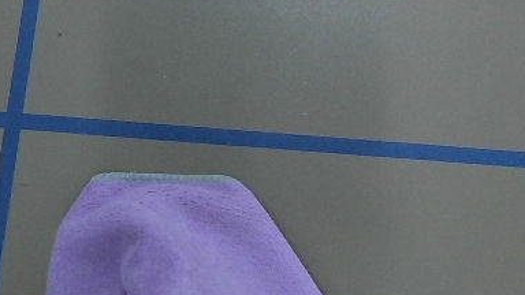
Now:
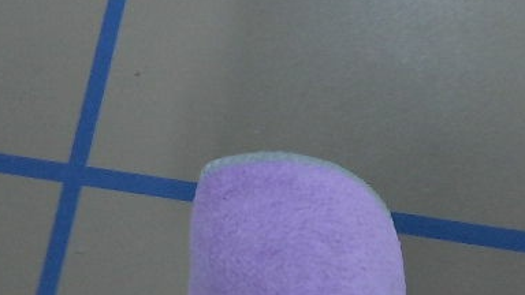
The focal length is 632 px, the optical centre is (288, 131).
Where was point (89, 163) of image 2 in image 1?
[25, 110]
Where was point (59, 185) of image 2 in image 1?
[1, 130]
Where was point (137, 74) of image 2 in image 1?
[60, 34]
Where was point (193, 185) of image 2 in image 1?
[114, 124]
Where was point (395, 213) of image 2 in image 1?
[280, 134]
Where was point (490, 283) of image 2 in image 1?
[354, 181]
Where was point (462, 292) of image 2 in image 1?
[334, 190]
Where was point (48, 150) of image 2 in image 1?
out of view
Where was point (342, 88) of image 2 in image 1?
[232, 37]
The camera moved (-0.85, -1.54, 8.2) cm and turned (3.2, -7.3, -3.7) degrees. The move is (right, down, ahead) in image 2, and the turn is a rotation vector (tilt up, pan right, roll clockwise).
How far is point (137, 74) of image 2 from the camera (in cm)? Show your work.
Same point in image 1: (60, 34)
Lens distortion: small
With the camera's turn undone = (60, 34) rotated by (-3.2, 7.3, 3.7) degrees = (154, 61)
Shift in x = 154 - 137 = 17 px
Pixels from centre = 154 - 288 = -134 px
Depth = (focal length × move right - pixels from centre × move ahead) / shift = (632 × (-0.85) - (-134) × 8.2) / 17 = (-537.2 - (-1098.8)) / 17 = 561.6 / 17 = 33.0 cm
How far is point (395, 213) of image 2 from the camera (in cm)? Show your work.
Same point in image 1: (280, 134)
Lens distortion: small
With the camera's turn undone = (280, 134) rotated by (-3.2, 7.3, 3.7) degrees = (360, 172)
Shift in y = 172 - 213 = -41 px
Pixels from centre = 172 - 131 = 41 px
Depth = (focal length × move down - pixels from centre × move ahead) / shift = (632 × (-1.54) - 41 × 8.2) / (-41) = (-973.28 - 336.2) / (-41) = -1309.48 / (-41) = 31.9 cm
